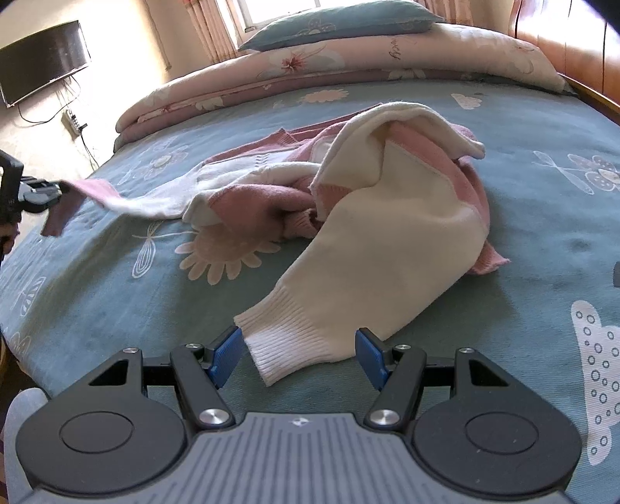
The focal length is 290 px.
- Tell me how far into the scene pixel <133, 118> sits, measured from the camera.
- 111.2 cm
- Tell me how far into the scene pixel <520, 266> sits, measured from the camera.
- 19.3 cm
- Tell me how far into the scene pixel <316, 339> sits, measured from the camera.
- 19.7 cm
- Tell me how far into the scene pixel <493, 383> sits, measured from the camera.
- 6.5 cm
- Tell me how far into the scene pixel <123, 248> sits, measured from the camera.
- 38.1 cm
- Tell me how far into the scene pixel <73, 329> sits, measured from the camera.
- 28.5 cm
